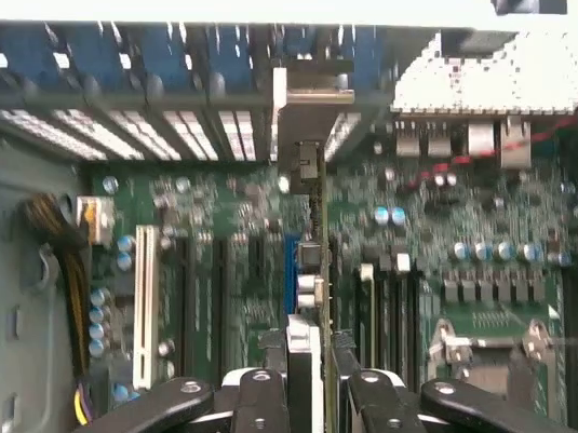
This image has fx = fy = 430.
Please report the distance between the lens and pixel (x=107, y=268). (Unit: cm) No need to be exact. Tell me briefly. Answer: About 24 cm.
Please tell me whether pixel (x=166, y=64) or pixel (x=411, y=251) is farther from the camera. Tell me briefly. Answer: Pixel (x=411, y=251) lies farther out.
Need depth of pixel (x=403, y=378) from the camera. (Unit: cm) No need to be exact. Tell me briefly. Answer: Looks like 24 cm.
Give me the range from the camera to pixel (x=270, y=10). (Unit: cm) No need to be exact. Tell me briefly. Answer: About 10 cm.
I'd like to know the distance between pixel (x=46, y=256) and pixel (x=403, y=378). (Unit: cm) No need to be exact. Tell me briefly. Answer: Roughly 20 cm.
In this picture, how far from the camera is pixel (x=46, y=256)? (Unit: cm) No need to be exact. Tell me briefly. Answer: Depth: 20 cm.
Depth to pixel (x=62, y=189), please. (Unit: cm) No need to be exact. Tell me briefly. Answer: Maybe 22 cm.
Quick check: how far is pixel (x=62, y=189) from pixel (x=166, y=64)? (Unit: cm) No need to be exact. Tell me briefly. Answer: 13 cm
